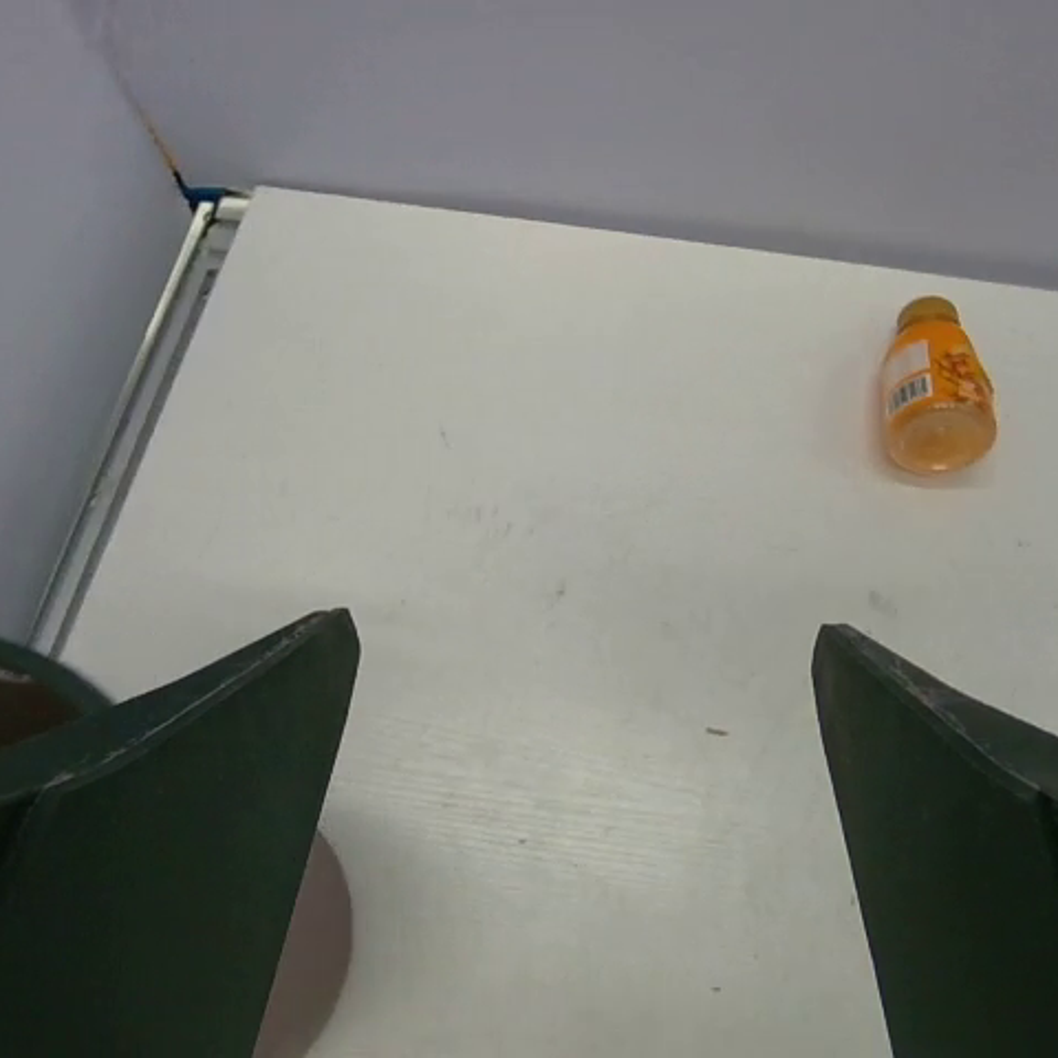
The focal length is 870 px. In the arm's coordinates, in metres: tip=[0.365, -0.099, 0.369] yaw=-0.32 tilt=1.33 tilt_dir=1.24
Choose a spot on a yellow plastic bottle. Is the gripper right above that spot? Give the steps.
Yellow plastic bottle: at (937, 395)
Spot straight below the gripper: (588, 851)
Gap right in the image ≈ 0.198 m
Gap up in the image ≈ 0.243 m
Image right, in the arm's axes = (cos(yaw), sin(yaw)) = (cos(-0.32), sin(-0.32)) = (0.949, -0.315)
Image up, in the arm's axes = (-sin(yaw), cos(yaw)) = (0.315, 0.949)
Move = gap right * image right + gap up * image up = 0.198 * (0.949, -0.315) + 0.243 * (0.315, 0.949) = (0.264, 0.168) m
Target = tip + move = (0.365, -0.099) + (0.264, 0.168) = (0.629, 0.069) m
Length of the move = sqrt(0.264^2 + 0.168^2) = 0.313 m
Lined up (within 0.02 m)? 0.313 >= 0.02, so no
